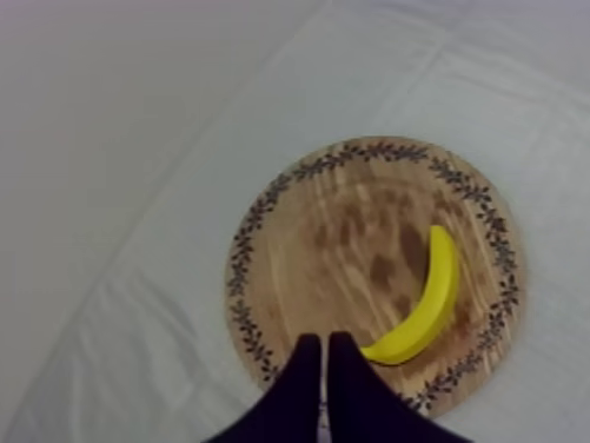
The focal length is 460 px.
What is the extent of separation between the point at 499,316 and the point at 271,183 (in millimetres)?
316

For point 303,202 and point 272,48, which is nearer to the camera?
point 303,202

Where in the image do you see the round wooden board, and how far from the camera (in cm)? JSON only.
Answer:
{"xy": [306, 236], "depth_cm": 52.6}

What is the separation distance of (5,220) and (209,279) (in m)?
0.26

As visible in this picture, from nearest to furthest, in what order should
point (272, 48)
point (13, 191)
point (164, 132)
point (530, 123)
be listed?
point (13, 191) < point (530, 123) < point (164, 132) < point (272, 48)

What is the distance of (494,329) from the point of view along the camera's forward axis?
41.2 centimetres

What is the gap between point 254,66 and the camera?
0.61 m

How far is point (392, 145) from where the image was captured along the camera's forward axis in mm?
528

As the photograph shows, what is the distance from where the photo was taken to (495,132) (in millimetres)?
491

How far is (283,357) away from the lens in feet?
1.58

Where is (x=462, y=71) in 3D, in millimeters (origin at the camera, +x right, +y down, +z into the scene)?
(213, -194, 536)

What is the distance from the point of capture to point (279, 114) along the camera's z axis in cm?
60.9

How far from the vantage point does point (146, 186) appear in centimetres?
56.3

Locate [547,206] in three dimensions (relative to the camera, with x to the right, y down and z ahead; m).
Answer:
(0.272, -0.017, 0.439)

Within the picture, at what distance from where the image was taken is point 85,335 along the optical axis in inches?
22.78

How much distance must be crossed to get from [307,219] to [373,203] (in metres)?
0.08

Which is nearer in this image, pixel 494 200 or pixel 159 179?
pixel 494 200

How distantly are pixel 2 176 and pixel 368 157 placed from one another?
0.42m
